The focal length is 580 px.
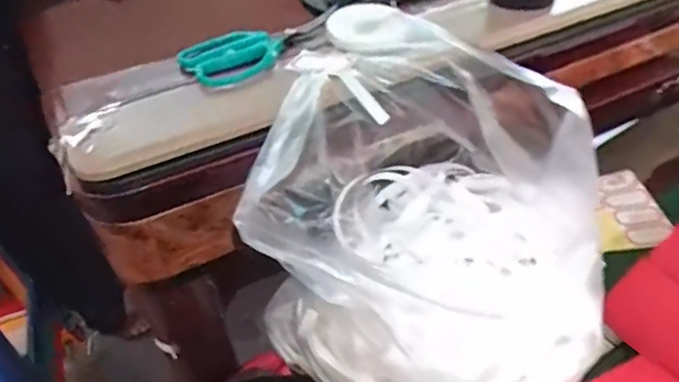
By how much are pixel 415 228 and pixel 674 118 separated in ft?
1.844

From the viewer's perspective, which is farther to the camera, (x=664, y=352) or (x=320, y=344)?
(x=664, y=352)

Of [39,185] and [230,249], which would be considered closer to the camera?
[230,249]

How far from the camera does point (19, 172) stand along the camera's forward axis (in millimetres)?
995

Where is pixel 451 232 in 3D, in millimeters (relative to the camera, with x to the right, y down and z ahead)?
(90, 34, 464)

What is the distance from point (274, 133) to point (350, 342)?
0.175 m

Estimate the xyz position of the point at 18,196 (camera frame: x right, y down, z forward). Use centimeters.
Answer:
(-59.1, 1.0, 105.8)

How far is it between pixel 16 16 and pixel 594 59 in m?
0.595

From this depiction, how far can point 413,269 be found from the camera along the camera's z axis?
1.488ft

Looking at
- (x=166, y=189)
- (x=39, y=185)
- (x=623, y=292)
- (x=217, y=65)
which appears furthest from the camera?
(x=39, y=185)

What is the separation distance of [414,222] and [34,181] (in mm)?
832

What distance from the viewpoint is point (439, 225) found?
0.460 meters

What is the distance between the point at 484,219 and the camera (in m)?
0.473

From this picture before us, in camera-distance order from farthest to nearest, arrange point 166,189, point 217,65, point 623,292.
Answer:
point 623,292
point 217,65
point 166,189

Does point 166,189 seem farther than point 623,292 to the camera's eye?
No

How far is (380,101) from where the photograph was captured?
0.487 meters

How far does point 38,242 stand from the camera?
120.5cm

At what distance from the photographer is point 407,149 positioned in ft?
1.733

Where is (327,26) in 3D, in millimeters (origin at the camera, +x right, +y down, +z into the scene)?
(-11, -146, 519)

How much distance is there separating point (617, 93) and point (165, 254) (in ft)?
1.678

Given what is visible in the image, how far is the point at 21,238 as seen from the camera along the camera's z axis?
3.850 ft

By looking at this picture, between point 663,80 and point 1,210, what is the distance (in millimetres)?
1105

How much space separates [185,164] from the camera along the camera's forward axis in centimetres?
43.8
